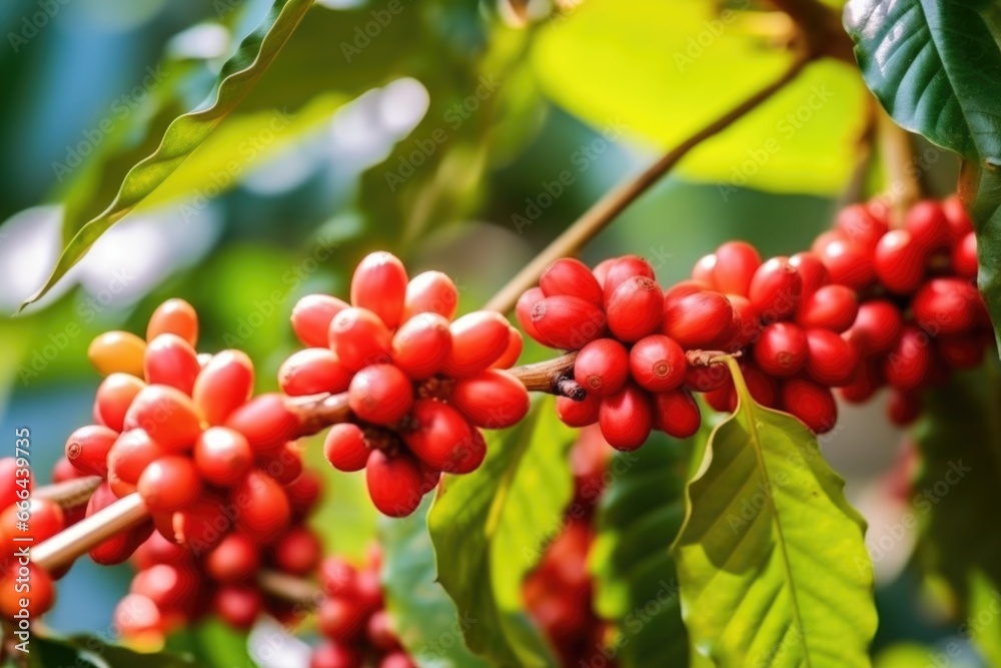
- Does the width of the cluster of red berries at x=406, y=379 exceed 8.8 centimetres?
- Nope.
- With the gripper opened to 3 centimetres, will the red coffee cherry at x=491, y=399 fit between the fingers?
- Yep.
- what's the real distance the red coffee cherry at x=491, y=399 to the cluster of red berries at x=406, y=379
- 1.7 centimetres.
